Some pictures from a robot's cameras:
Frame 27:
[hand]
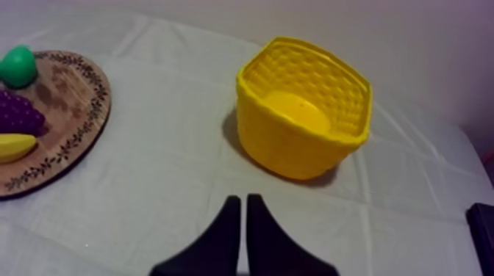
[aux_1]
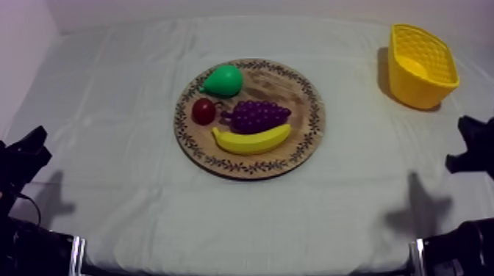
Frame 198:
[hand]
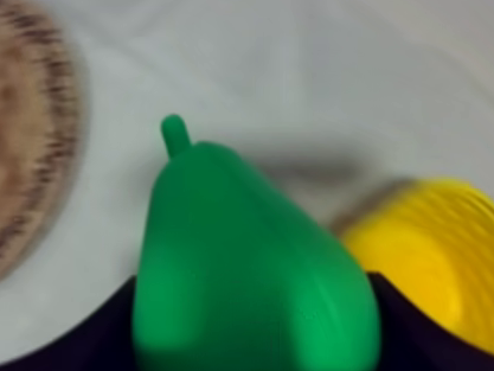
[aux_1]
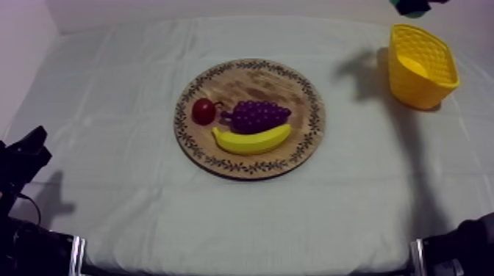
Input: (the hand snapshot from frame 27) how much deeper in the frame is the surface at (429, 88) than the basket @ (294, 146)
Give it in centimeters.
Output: 31
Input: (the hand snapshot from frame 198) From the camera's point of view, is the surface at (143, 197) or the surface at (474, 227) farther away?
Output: surface at (143, 197)
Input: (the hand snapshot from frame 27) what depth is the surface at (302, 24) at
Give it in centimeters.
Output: 59
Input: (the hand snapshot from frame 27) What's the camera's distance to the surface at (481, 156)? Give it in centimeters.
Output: 72
